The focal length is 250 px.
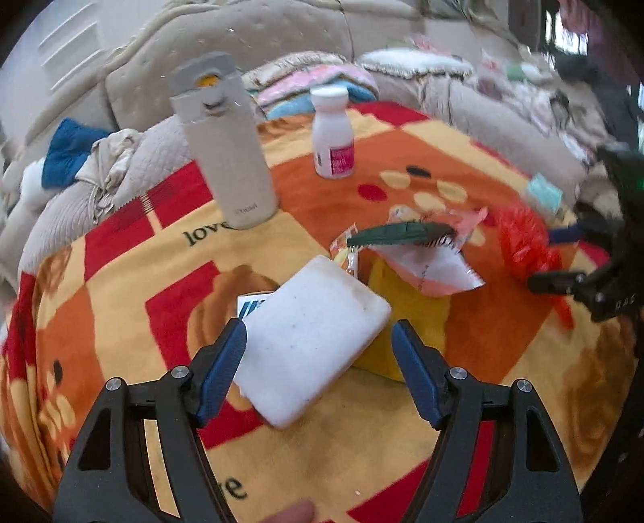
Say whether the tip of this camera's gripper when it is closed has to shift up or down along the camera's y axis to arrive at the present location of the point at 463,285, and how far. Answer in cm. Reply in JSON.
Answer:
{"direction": "up", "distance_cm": 2.1}

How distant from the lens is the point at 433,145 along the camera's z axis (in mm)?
327

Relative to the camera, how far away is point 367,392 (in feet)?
0.500

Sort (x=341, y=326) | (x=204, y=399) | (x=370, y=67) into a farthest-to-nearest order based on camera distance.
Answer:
(x=370, y=67) > (x=341, y=326) > (x=204, y=399)

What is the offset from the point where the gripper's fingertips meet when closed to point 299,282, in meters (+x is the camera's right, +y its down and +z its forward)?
(-0.011, -0.024, 0.007)

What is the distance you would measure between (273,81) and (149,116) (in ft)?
2.457

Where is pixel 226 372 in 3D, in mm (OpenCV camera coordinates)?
(-36, 43, 86)

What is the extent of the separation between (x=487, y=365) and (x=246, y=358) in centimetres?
17.4

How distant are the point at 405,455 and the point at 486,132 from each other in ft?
3.655

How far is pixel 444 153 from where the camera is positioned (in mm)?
312

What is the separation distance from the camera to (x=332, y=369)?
111 mm

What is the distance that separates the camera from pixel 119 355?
0.170 meters

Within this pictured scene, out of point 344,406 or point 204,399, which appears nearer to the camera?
point 204,399

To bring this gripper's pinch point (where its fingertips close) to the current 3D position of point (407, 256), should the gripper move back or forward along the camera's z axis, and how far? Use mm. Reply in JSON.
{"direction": "forward", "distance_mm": 31}

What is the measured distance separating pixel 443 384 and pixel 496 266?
188mm

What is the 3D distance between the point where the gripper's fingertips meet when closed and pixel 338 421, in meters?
0.074

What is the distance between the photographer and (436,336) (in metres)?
0.143

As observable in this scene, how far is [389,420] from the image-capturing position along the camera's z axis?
13.8 centimetres

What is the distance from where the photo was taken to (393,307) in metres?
0.155

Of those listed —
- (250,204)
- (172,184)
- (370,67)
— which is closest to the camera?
(250,204)

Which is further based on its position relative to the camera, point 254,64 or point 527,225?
point 254,64

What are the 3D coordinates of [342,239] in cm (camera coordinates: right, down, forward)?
(2.1, -2.1, 21.8)

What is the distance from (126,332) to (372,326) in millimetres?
230

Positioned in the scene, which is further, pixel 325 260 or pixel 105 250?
pixel 105 250

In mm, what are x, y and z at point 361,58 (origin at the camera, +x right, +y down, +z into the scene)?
(281, -1351, 1211)

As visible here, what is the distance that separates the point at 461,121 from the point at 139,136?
1.453 m

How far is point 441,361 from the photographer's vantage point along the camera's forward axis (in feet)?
0.260
